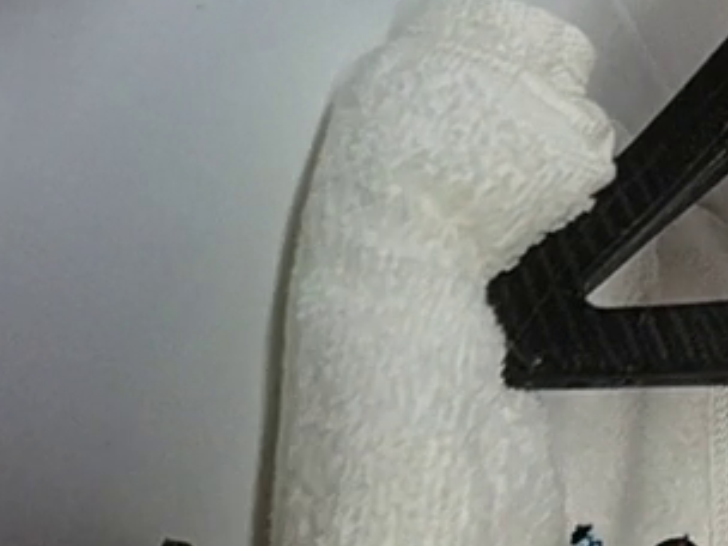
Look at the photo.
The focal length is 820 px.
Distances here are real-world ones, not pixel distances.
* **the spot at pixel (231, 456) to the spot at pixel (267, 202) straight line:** 38 mm
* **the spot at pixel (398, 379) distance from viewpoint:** 105 mm
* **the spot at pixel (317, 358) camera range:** 111 mm
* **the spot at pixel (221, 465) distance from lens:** 116 mm
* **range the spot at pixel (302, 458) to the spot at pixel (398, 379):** 17 mm
